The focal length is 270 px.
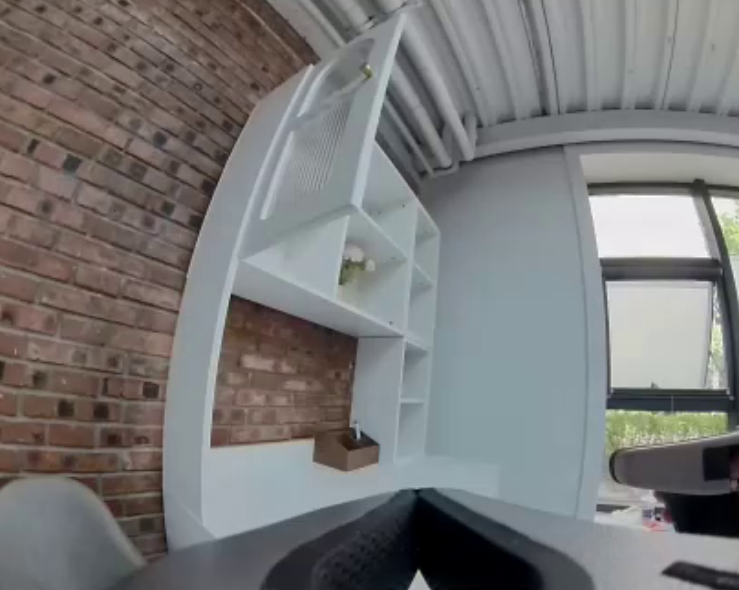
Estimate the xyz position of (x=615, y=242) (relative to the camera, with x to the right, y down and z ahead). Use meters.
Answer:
(1.589, -0.434, 1.434)

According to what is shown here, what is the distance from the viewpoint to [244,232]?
21.59 inches

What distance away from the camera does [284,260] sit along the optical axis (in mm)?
920

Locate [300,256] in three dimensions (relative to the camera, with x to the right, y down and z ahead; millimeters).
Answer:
(-216, -123, 886)

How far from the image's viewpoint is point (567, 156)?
1.553m

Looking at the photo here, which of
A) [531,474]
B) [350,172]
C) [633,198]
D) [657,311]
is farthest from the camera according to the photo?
[633,198]

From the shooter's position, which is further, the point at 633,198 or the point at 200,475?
the point at 633,198

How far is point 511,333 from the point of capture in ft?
4.450

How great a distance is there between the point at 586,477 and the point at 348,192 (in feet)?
4.935

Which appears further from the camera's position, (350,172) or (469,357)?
(469,357)

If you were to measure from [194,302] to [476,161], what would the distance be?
2062 mm

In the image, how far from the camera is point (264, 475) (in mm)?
706

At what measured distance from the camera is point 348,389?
3.965 feet

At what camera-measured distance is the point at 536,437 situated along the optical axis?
3.535 feet

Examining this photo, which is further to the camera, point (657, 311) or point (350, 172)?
point (657, 311)

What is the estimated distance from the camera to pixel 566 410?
41.63 inches

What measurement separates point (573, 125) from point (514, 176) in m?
0.550

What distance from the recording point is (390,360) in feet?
3.470

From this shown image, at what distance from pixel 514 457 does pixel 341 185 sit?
1.405 meters

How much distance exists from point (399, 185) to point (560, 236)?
999 millimetres

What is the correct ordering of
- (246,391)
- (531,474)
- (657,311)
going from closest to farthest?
(246,391), (531,474), (657,311)

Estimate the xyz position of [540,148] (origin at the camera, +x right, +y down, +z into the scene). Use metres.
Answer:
(1.163, -1.104, 1.702)

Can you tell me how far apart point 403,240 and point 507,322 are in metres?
0.734
